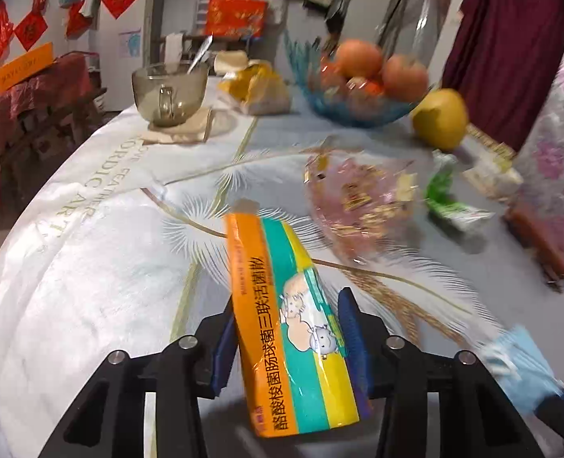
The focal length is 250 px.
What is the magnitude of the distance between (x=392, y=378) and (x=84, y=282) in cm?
18.4

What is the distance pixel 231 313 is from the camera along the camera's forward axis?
9.4cm

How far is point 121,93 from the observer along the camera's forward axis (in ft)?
5.66

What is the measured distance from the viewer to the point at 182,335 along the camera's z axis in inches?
4.92

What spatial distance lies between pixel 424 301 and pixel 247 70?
1.278ft

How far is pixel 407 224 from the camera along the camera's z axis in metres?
0.23

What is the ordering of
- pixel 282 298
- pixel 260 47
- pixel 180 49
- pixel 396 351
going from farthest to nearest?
pixel 260 47 → pixel 180 49 → pixel 282 298 → pixel 396 351

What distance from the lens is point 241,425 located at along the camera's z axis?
96mm

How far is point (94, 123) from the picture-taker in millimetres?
1280

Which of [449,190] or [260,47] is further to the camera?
[260,47]

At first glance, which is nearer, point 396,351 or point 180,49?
point 396,351

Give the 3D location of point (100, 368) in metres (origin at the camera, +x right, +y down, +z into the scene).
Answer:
(-0.060, 0.045, 0.055)

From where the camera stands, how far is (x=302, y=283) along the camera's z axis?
0.10m

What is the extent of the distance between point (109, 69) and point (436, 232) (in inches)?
103.47

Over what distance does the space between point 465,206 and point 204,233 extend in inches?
11.18

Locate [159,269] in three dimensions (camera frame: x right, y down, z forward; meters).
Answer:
(-0.082, 0.027, 0.151)

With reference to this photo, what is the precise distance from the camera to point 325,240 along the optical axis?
19.5 cm

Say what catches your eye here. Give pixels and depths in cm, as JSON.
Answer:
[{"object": "tablecloth", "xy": [90, 280], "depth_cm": 13.2}]
